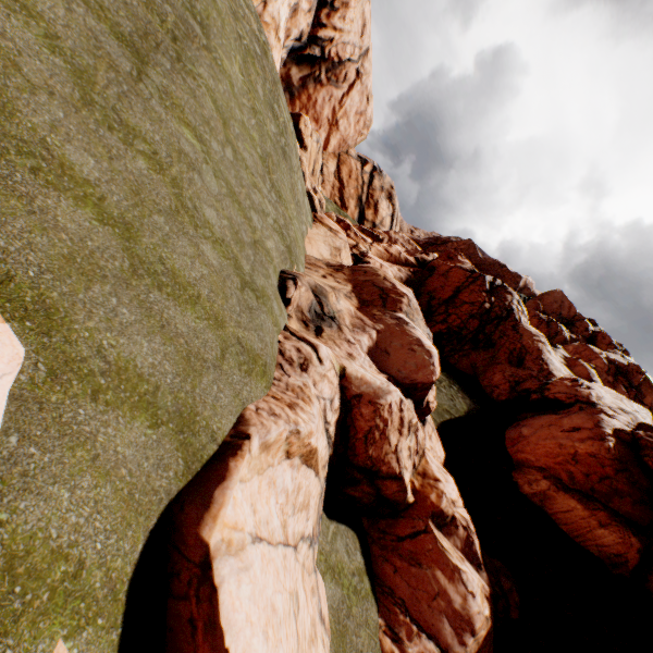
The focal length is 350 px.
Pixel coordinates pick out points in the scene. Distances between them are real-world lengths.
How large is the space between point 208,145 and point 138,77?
2.83 meters

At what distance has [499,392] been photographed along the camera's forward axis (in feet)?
110

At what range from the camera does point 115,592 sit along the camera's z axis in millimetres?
5270

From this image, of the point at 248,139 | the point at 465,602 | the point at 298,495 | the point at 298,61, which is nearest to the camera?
the point at 298,495

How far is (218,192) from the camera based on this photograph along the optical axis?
41.1 ft

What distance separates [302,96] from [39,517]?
53.9 meters

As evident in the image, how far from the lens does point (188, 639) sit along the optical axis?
5.66 meters

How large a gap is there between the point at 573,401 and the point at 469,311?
1316 cm

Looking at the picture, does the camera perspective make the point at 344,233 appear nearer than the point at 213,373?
No

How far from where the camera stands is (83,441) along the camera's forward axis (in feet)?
18.1

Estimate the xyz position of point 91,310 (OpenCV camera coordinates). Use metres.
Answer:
(-4.34, -0.30, 6.52)

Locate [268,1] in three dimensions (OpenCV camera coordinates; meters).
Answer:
(-5.02, -28.11, 29.79)

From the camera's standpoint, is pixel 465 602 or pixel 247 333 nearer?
pixel 247 333

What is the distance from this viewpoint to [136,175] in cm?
906

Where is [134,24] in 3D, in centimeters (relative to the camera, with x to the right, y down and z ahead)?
(-623, -982, 1128)

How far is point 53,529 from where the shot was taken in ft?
15.6

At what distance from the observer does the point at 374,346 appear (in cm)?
1815

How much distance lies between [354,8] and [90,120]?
44.9m

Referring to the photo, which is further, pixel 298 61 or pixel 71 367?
pixel 298 61

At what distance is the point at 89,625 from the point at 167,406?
11.3 ft

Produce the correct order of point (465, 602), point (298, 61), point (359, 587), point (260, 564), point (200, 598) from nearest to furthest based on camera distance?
point (200, 598), point (260, 564), point (359, 587), point (465, 602), point (298, 61)

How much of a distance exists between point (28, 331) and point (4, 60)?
5834 mm

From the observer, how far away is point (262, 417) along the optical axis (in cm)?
940
